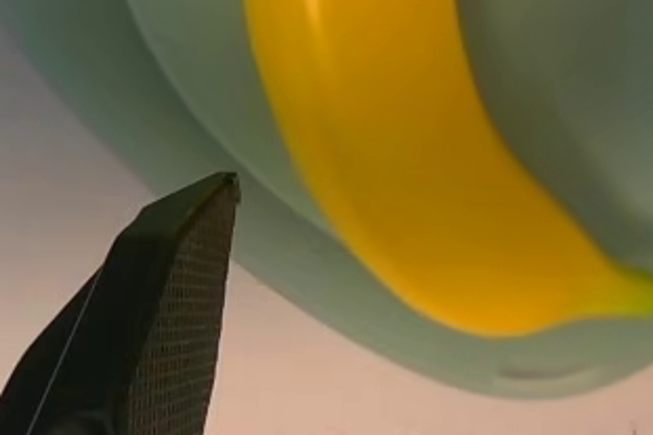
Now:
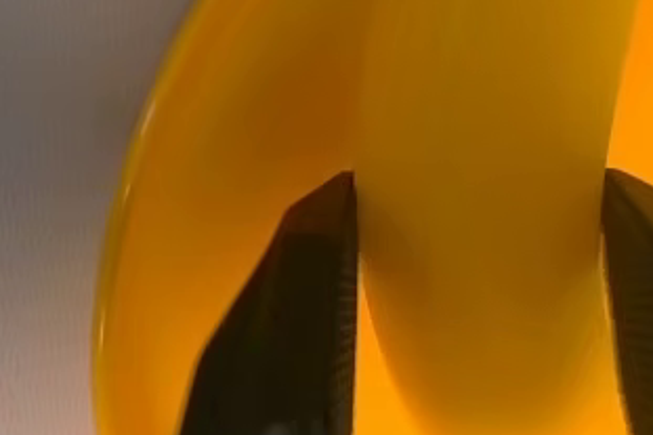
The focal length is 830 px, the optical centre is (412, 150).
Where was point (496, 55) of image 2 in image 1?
out of view
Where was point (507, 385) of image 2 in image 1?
out of view
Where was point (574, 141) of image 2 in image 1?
out of view
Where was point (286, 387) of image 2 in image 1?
on the gripper
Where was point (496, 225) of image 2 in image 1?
out of view
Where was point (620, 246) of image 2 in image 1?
on the gripper
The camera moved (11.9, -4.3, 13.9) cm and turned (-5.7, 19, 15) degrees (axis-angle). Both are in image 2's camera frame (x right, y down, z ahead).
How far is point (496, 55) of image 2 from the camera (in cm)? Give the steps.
Same point in image 1: out of view, so can't triangulate
Estimated depth ≈ 10.6 cm
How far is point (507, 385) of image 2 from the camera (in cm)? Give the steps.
Same point in image 1: out of view, so can't triangulate
Estimated depth ≈ 12.4 cm
